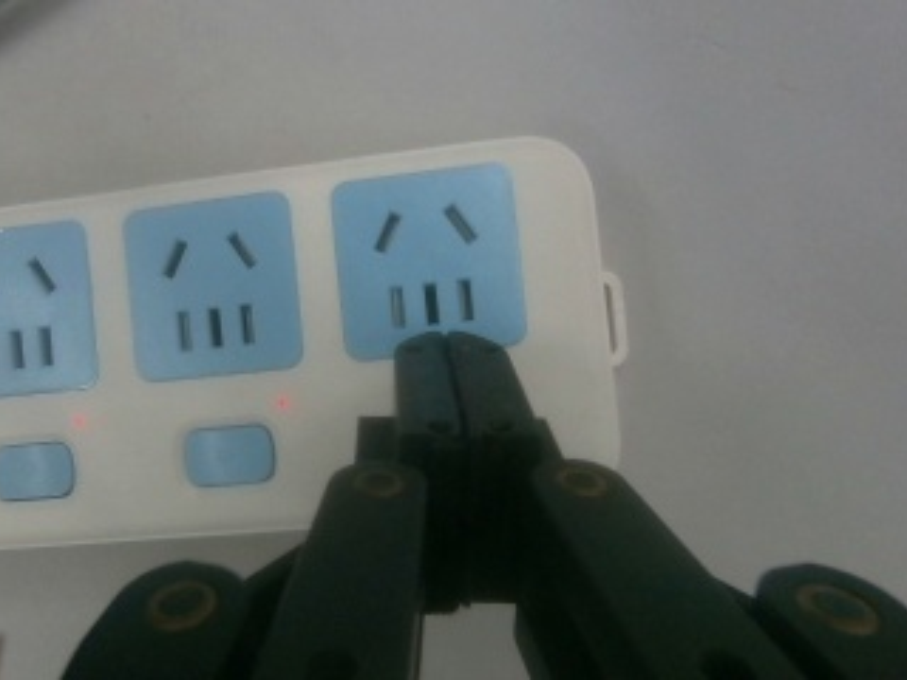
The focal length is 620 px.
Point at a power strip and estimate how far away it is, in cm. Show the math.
Location: (97, 361)
Endpoints: (188, 182), (235, 530)
Span in the image = √((235 - 188)² + (530 - 182)²) = 351 px
Actual span ≈ 6.9 cm
Depth = focal length · actual span / span in the image = 620 · 6.9 / 351 = 12.2 cm
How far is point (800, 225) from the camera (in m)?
0.137
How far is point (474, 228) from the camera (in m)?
0.115
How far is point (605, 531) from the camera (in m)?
0.063
